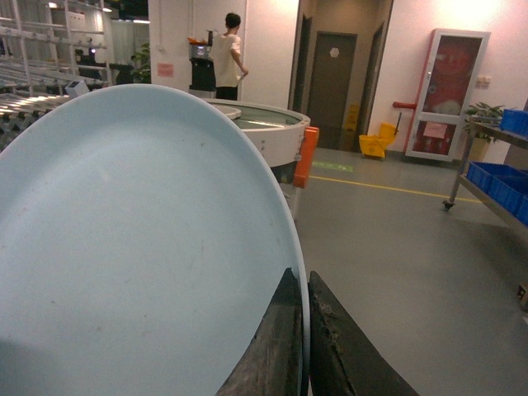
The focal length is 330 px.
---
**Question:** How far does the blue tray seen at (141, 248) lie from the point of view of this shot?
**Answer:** About 13.2 cm

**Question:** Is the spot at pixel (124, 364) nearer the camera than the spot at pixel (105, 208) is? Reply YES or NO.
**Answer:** YES

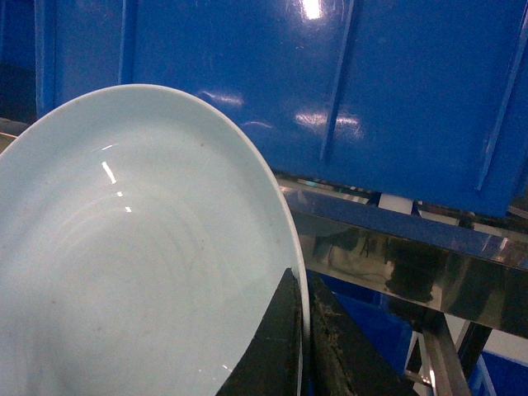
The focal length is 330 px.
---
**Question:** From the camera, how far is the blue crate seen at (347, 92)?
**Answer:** About 22.7 cm

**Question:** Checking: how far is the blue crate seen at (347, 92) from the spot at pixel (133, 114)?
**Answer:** About 14.9 cm

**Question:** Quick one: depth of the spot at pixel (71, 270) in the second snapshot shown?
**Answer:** About 14.1 cm

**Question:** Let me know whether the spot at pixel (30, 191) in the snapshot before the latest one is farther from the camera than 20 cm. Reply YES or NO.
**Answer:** NO

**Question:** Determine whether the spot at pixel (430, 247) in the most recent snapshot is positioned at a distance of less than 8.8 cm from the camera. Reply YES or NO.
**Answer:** NO

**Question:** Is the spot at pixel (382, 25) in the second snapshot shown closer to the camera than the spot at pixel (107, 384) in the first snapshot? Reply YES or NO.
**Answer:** NO

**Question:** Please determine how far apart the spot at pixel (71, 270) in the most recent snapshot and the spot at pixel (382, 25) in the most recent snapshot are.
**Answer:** About 22.5 cm

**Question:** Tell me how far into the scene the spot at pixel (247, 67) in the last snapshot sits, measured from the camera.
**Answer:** About 25.2 cm

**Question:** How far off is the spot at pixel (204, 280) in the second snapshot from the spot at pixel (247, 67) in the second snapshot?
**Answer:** About 18.8 cm

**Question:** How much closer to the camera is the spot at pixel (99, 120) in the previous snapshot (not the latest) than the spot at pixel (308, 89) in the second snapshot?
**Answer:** 9.1 cm

